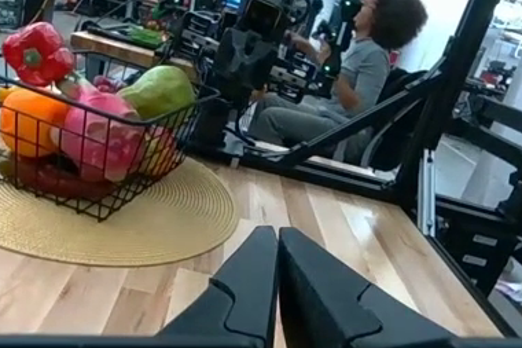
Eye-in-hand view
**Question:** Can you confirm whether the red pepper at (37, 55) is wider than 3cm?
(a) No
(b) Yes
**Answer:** b

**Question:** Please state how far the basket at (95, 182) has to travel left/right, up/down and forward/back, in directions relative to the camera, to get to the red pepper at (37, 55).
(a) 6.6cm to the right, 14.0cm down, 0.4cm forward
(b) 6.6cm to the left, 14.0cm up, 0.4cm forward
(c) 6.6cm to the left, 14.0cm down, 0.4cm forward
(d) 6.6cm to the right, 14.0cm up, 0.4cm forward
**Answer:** b

